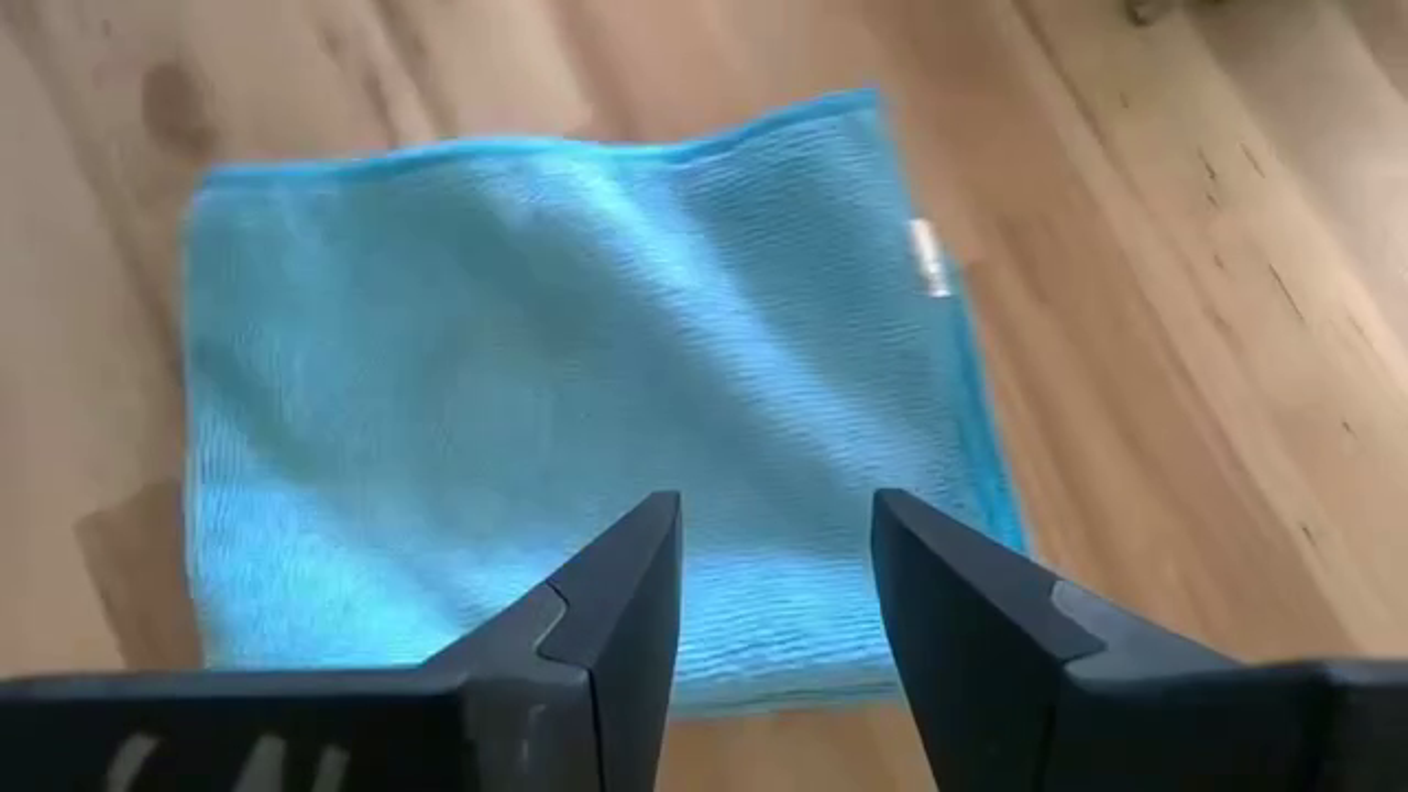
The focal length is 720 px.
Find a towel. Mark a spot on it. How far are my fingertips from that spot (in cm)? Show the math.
Where the fingertips would meet: at (784, 520), depth ≈ 10.9 cm
Towel: at (573, 375), depth ≈ 20.0 cm
Forward = object depth - fingertip depth = 20.0 - 10.9 = 9.1 cm
Right of the fingertips ≈ -5.0 cm
Down from the fingertips ≈ -2.5 cm
Straight-line distance = sqrt(forward^2 + right^2 + down^2) = sqrt(9.1^2 + (-5.0)^2 + (-2.5)^2) = 10.7 cm
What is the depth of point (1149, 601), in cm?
19.2
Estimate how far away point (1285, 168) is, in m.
0.212
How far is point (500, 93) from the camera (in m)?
0.214
